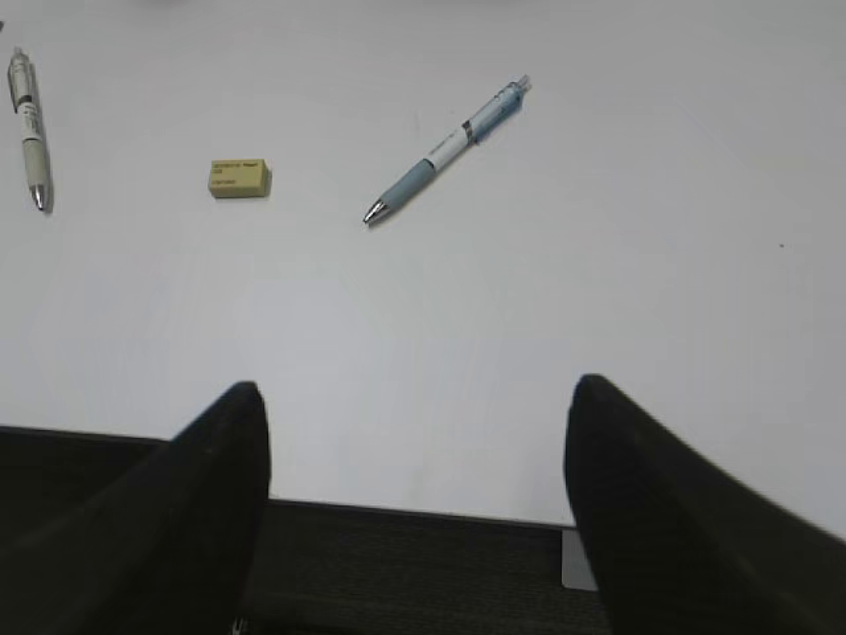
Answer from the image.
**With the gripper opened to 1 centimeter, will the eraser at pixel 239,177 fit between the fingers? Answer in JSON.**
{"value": false}

